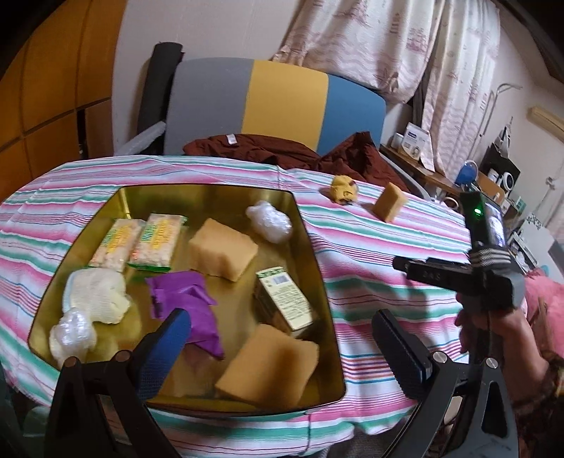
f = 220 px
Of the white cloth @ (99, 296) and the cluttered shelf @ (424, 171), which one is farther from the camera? The cluttered shelf
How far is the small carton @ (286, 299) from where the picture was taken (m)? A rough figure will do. 0.19 m
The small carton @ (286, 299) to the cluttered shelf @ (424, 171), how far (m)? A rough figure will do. 1.32 m
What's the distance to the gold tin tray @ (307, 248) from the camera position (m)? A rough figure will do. 0.23 m
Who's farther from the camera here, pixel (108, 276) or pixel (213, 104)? Pixel (213, 104)
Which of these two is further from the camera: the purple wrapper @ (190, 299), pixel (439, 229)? Pixel (439, 229)
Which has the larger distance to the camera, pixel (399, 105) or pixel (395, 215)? Pixel (399, 105)
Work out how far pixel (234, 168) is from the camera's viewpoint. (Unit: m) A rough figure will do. 0.46 m
